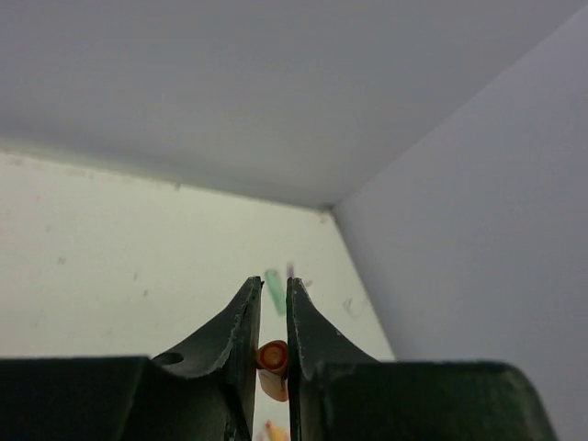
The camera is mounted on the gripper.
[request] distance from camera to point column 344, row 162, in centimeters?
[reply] 83.7
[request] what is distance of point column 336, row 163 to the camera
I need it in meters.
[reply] 0.830
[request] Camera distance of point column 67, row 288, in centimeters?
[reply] 42.2
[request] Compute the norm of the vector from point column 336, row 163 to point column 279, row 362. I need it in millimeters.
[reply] 732
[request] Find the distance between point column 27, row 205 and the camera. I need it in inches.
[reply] 17.4
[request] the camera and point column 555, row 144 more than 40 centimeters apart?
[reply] yes
